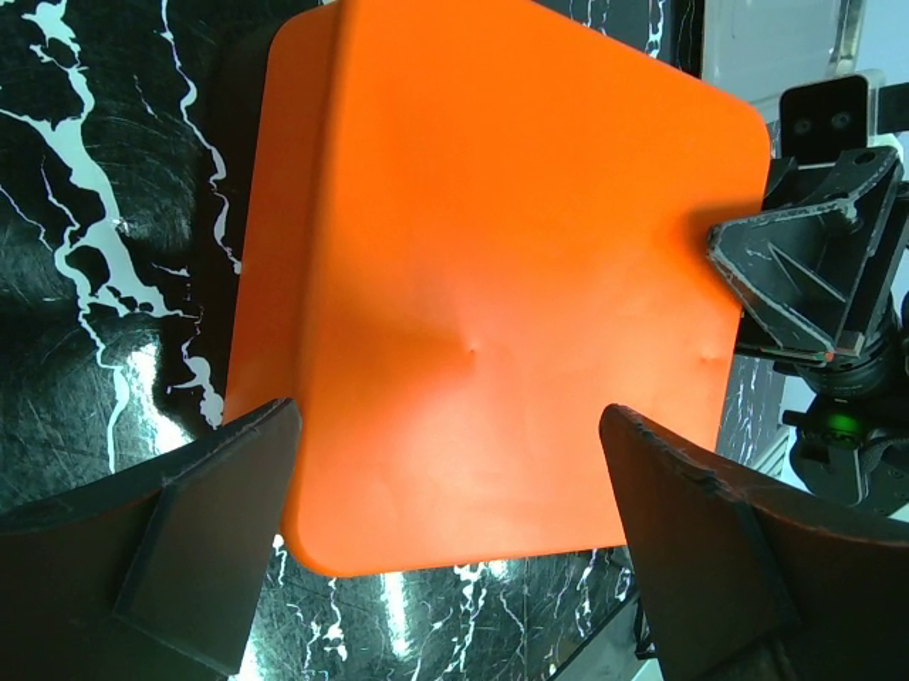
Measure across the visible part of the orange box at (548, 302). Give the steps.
Real span ≈ 19.8 cm
Endpoints: (244, 263), (735, 326)
Span in the image = √((735 - 244)² + (326 - 263)²) = 495 px
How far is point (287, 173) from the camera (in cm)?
17.2
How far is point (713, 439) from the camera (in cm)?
24.1
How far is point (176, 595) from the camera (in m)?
0.082
